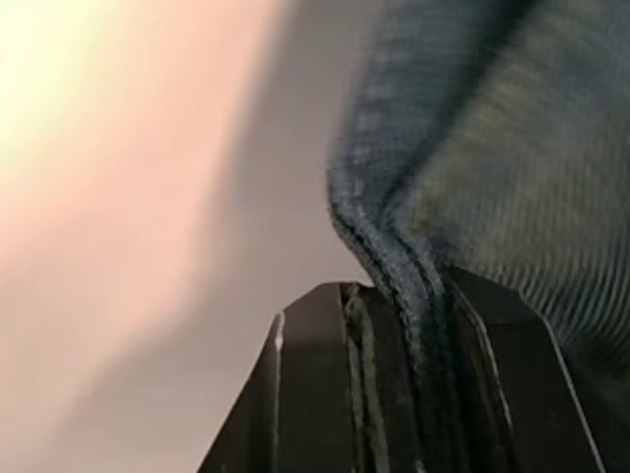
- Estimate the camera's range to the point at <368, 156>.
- The range from the camera to the point at <368, 156> is 9.8 cm.
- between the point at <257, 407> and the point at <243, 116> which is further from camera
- In this photo, of the point at <257, 407> and the point at <243, 116>, the more distant one is the point at <243, 116>.
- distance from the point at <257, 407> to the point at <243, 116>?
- The direct distance between the point at <257, 407> and the point at <243, 116> works out to 7.3 cm.
